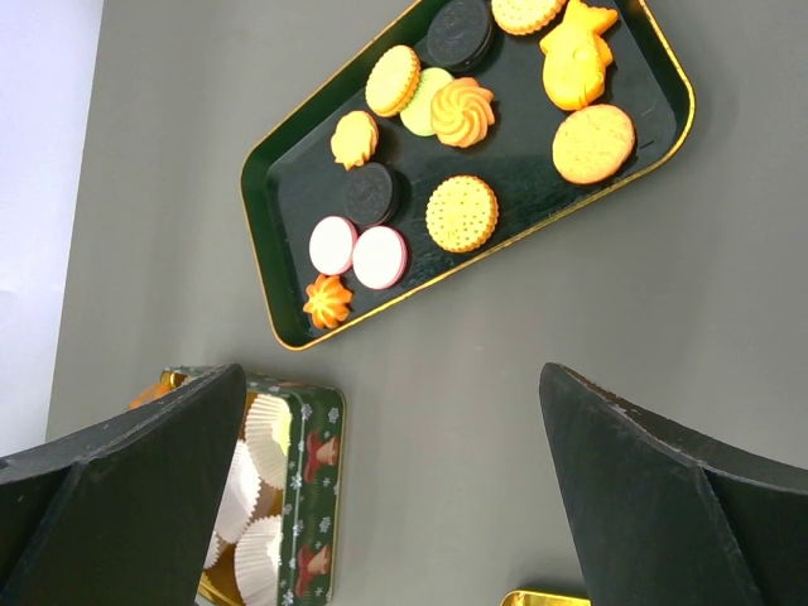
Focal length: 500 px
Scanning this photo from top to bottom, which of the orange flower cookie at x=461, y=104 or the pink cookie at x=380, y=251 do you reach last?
The pink cookie.
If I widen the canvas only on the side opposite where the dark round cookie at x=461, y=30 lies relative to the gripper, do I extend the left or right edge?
Left.
